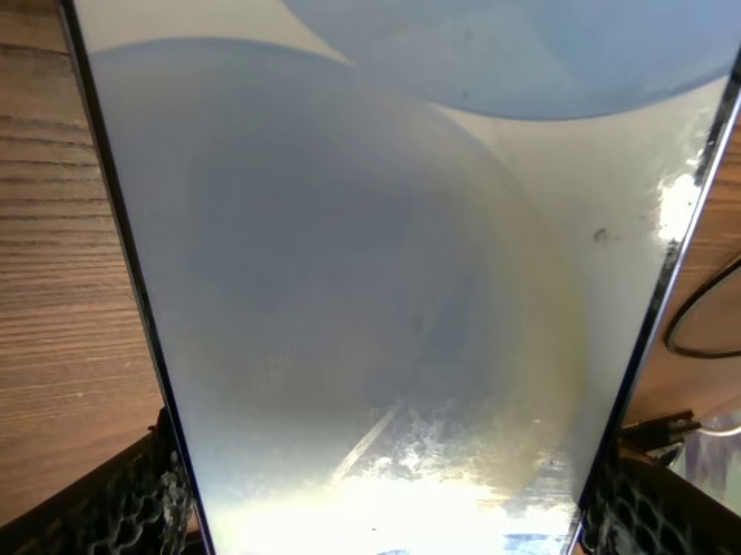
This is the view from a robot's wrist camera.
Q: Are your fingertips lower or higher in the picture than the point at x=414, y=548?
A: higher
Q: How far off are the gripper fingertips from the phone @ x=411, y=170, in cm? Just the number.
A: 5.7
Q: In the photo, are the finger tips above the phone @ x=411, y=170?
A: no
